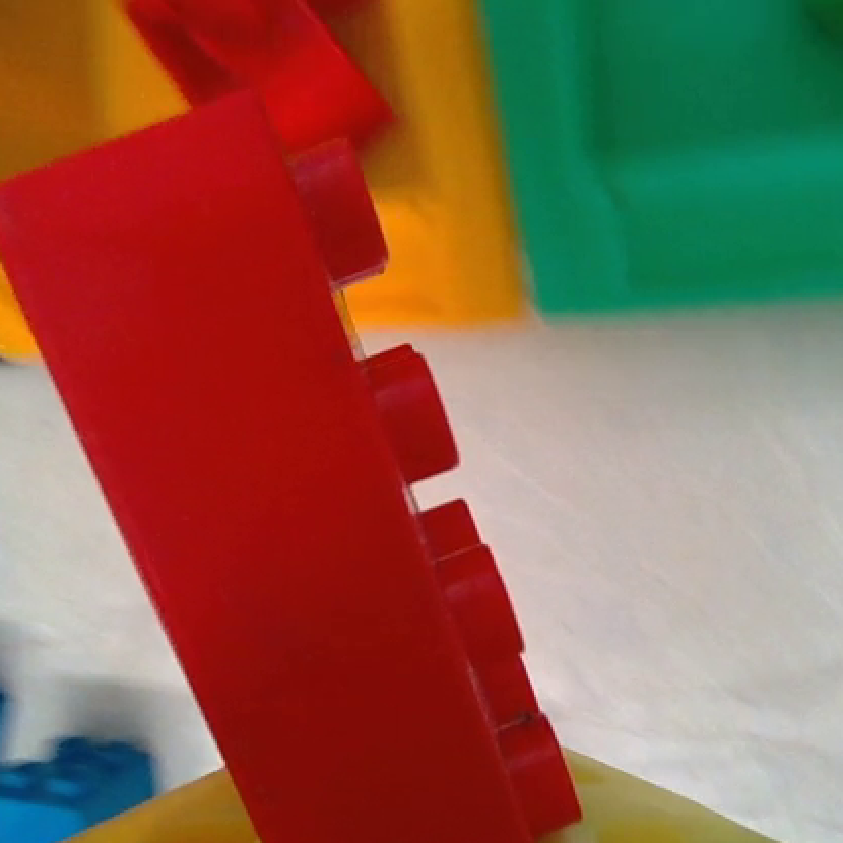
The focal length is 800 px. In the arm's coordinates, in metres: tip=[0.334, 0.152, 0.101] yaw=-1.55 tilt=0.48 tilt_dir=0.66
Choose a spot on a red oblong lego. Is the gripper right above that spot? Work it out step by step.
Red oblong lego: at (250, 561)
Spot straight below the gripper: (535, 608)
Gap right in the picture ≈ 0.000 m
Gap up in the picture ≈ 0.033 m
Picture right, in the arm's axes = (cos(yaw), sin(yaw)) = (cos(-1.55), sin(-1.55)) = (0.021, -1.000)
Picture up, in the arm's axes = (-sin(yaw), cos(yaw)) = (1.000, 0.021)
Move = gap right · picture right + gap up · picture up = 0.000 · (0.021, -1.000) + 0.033 · (1.000, 0.021) = (0.033, 0.001) m
New position = tip + move = (0.334, 0.152) + (0.033, 0.001) = (0.367, 0.153) m
Distance to move = √(0.033² + 0.001²) = 0.033 m
Lined up (within 0.02 m)? 0.033 ≥ 0.02, so no
